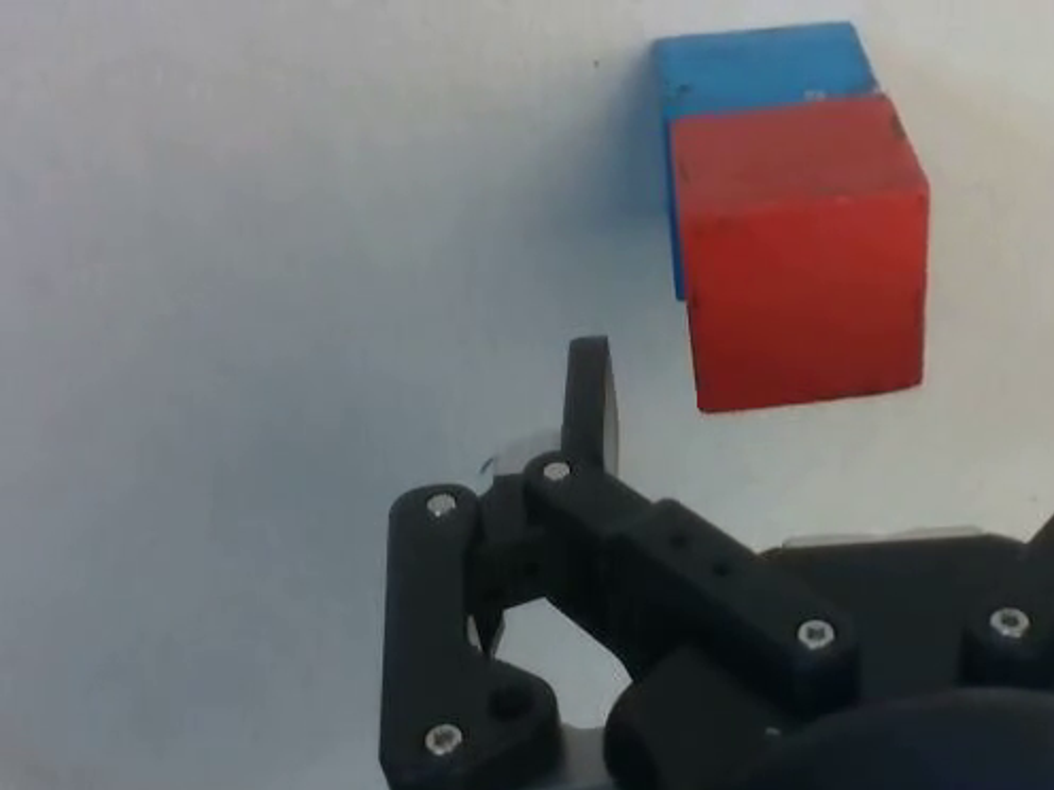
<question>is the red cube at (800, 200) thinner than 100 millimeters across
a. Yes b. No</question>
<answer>a</answer>
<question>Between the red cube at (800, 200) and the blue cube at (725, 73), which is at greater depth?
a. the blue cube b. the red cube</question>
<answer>a</answer>
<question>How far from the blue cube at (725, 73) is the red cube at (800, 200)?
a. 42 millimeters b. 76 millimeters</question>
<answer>b</answer>
